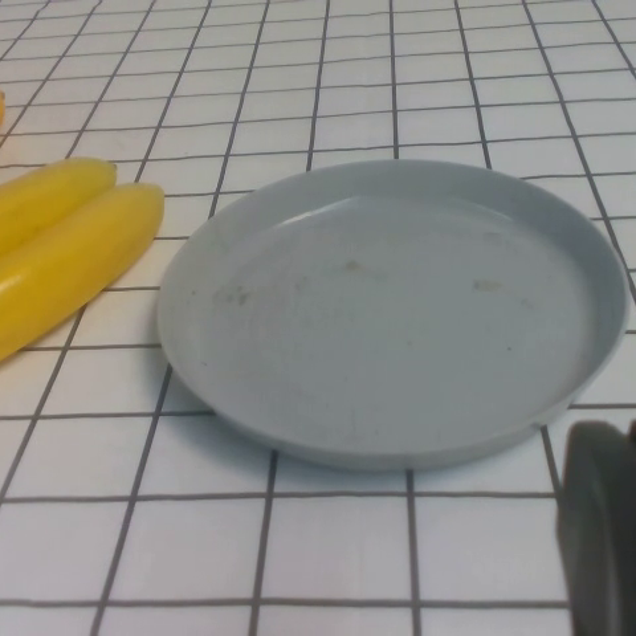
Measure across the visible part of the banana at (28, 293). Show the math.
Actual size: about 3.8 cm
Opposite edges: (6, 253), (48, 328)
Size in pixels = sqrt((48 - 6)^2 + (328 - 253)^2) = 86 px
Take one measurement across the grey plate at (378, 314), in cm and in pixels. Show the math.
Actual size: about 18.8 cm
Opposite edges: (159, 314), (626, 314)
Size in pixels = 626 - 159 = 467 px
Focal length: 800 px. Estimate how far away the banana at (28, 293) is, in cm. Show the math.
Depth = focal length * actual size / size in pixels = 800 * 3.8 / 86 = 35.3 cm
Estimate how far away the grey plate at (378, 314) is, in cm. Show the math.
Depth = focal length * actual size / size in pixels = 800 * 18.8 / 467 = 32.2 cm
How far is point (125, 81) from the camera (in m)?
0.562
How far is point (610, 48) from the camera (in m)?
0.527
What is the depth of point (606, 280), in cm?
33.6
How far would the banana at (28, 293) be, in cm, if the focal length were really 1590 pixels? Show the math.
Depth = focal length * actual size / size in pixels = 1590 * 3.8 / 86 = 70.3 cm
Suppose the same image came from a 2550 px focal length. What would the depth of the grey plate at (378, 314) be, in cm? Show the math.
Depth = focal length * actual size / size in pixels = 2550 * 18.8 / 467 = 102.7 cm
